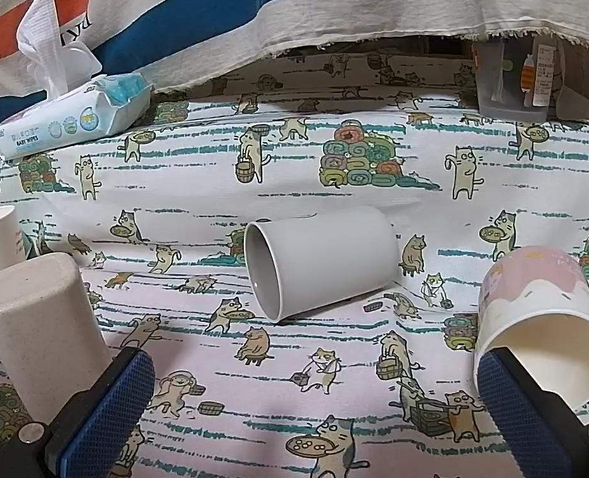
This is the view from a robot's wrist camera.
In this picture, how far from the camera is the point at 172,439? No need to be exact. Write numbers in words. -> twenty centimetres
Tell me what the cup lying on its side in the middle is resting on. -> It is resting on a white cloth printed with cartoon cats and teal lines.
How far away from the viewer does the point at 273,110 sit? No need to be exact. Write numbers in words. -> forty-two centimetres
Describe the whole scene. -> Several cups sit on a cloth covered in cartoon animals, with a plain one lying on its side in the middle and others to the left and right. A pack of wipes and a clear container are further back, beneath a hanging striped fabric. Two dark blue gripper fingers reach in from the bottom corners.
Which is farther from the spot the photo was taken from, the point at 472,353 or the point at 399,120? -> the point at 399,120
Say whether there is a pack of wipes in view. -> Yes, there is a pack of wipes at the upper left.
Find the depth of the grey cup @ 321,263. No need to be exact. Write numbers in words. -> twenty-eight centimetres
